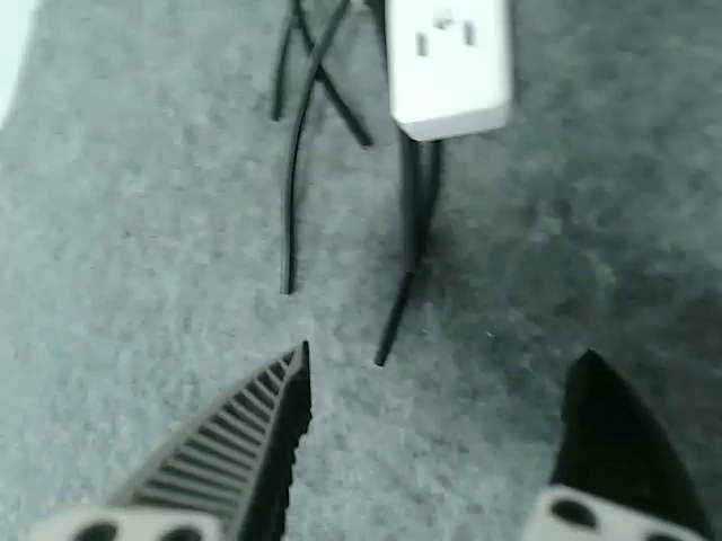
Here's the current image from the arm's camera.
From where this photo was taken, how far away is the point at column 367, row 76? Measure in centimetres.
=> That's 17.4 cm.
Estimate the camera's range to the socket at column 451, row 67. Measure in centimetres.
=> It's about 13.0 cm away.
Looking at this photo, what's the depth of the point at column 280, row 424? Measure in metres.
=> The point at column 280, row 424 sits about 0.099 m away.
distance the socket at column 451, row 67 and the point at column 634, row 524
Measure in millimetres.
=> Best guess: 107 mm.
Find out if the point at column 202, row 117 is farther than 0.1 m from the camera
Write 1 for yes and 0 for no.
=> 1
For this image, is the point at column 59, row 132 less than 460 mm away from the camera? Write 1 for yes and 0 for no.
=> 1
